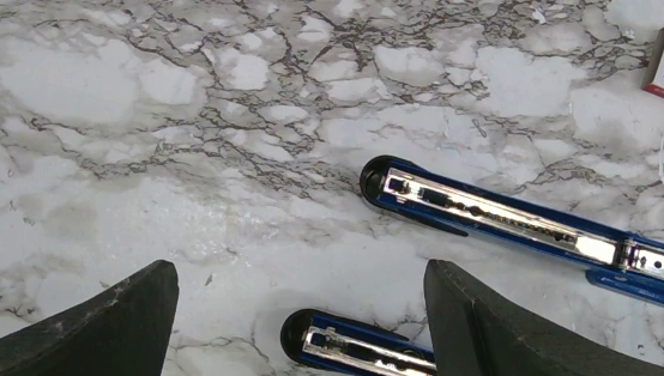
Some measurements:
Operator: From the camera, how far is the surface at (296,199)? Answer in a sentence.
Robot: Its depth is about 0.286m.
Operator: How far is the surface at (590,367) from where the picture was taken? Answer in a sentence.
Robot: I'd estimate 0.072m.
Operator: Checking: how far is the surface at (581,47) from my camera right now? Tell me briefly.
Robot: 0.306m, roughly.
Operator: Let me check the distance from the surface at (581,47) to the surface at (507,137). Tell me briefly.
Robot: About 0.071m, straight-line.
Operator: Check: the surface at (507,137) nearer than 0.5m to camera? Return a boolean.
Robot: true
